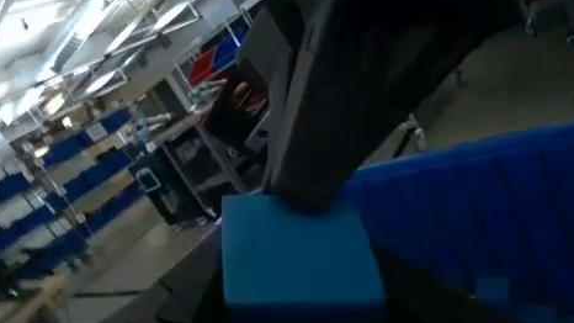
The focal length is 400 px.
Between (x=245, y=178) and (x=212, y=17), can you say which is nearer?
(x=245, y=178)

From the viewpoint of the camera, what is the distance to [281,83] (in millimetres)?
120

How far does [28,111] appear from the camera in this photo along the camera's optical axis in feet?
15.243

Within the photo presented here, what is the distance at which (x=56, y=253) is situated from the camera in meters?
4.467

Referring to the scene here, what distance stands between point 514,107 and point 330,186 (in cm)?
296.4

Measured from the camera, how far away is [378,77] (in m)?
0.107

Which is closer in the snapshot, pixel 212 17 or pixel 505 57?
pixel 505 57

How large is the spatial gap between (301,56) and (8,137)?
17.911 ft

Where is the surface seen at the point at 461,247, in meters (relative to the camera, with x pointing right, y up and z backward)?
(0.171, -0.085, -0.403)

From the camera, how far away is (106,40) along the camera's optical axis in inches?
198.27

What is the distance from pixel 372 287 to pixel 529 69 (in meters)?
3.540

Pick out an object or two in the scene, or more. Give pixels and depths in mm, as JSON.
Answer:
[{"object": "blue block", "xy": [297, 255], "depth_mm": 82}]

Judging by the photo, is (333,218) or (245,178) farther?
(245,178)

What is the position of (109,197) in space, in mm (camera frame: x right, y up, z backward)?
(-2292, -467, -4941)

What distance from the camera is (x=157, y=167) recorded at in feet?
12.146

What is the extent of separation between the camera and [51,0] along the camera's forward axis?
4.052 meters

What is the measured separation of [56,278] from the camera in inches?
74.51

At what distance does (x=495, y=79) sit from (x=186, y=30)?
3.516m
